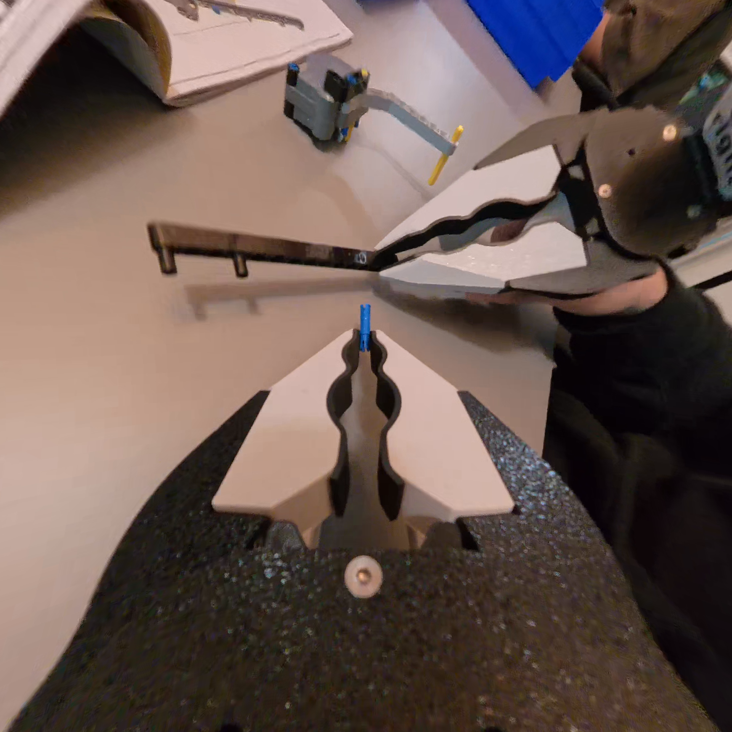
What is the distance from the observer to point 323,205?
0.616 ft

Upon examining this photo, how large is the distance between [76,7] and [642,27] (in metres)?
0.992

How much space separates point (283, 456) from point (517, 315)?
248mm

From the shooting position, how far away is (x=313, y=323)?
0.526 ft

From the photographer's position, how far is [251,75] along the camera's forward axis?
0.608 feet

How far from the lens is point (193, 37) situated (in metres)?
0.171

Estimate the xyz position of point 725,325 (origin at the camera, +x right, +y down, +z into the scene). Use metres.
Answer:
(0.274, -0.031, 0.234)

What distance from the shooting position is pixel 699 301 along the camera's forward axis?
0.224m

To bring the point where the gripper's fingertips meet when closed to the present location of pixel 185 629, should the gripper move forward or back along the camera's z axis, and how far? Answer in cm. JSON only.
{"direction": "back", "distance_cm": 10.8}

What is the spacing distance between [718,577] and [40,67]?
1.376 ft

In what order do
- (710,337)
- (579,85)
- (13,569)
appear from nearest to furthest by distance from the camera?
(13,569) < (710,337) < (579,85)

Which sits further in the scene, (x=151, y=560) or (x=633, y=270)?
(x=633, y=270)

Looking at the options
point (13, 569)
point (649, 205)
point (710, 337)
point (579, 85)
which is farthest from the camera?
point (579, 85)

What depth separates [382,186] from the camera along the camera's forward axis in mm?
222

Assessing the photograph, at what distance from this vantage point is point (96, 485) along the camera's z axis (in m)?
0.101

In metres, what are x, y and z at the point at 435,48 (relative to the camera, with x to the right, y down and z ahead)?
(0.077, -0.349, 0.338)

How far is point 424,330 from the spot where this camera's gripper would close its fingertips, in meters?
0.062

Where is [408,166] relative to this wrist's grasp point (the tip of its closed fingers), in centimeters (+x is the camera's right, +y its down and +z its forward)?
(3.4, -14.5, 9.3)

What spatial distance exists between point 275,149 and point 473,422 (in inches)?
7.56

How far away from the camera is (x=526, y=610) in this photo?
4.6 centimetres

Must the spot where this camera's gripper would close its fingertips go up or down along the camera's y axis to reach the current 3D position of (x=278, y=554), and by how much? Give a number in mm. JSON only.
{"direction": "down", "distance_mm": 47}

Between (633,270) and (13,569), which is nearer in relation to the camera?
(13,569)

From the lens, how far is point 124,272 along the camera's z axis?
123mm

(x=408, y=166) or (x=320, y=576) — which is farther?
(x=408, y=166)

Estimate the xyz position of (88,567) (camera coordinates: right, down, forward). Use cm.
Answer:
(-8.5, 6.2, 9.4)

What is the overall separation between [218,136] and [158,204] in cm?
5.8

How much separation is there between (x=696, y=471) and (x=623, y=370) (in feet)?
0.296
